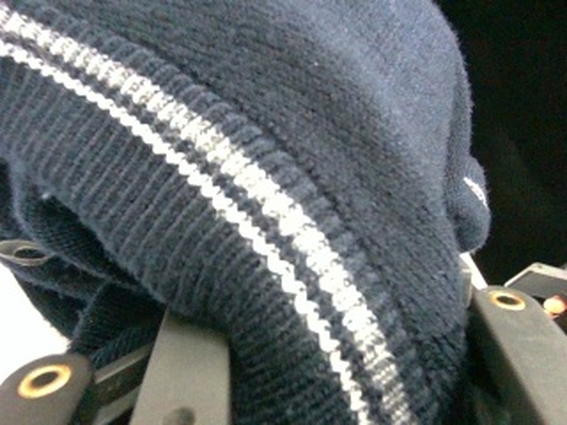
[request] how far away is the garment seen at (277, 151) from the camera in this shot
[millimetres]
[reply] 63 mm
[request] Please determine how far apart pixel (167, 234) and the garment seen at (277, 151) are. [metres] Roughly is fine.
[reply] 0.02 m
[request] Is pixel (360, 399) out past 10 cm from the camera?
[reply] No
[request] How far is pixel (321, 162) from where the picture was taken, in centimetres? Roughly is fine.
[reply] 6 cm
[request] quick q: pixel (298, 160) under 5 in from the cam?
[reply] Yes
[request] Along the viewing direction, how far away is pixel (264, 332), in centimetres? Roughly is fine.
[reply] 6 cm
